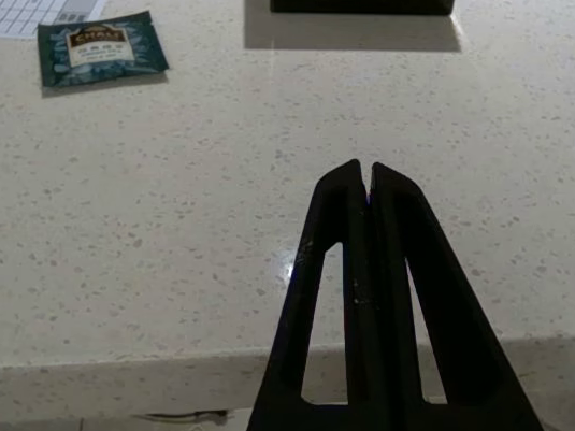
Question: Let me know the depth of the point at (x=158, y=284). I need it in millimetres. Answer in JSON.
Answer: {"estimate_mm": 299}

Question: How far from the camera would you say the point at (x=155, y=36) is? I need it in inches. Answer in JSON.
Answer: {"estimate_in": 17.8}

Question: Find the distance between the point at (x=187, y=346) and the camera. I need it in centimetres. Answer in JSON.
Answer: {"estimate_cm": 27.6}

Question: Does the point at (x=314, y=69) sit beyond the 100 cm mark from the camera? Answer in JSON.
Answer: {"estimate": false}

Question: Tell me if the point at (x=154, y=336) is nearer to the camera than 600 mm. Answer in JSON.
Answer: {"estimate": true}

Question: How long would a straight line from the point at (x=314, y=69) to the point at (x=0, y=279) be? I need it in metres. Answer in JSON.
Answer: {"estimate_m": 0.228}

